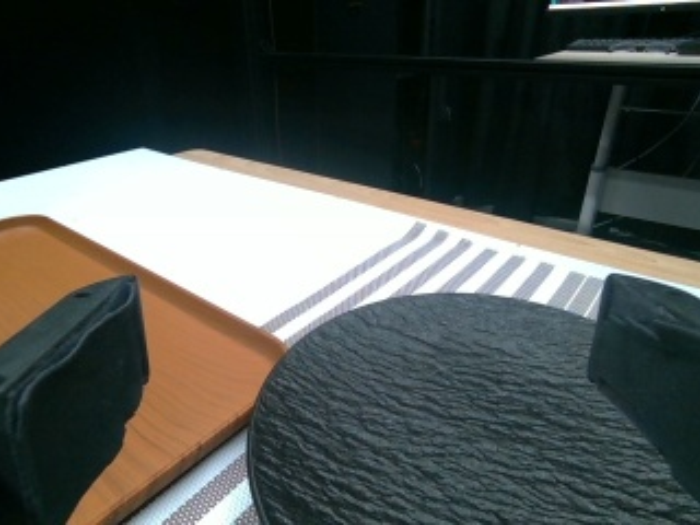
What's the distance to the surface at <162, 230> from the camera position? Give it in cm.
44.8

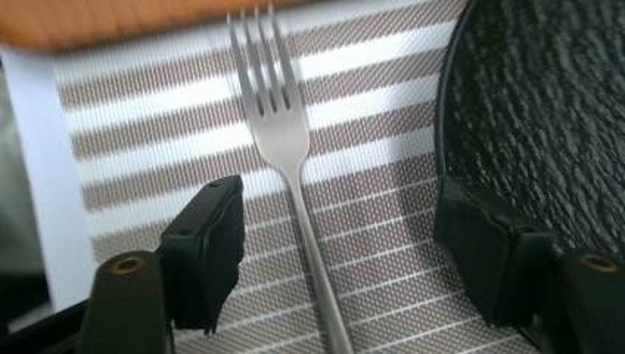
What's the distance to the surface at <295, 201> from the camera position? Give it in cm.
13.9

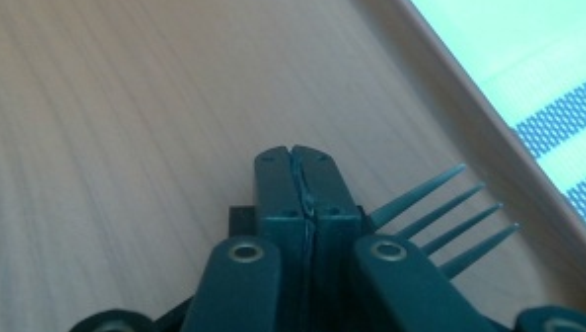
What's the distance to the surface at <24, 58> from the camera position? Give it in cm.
11.6

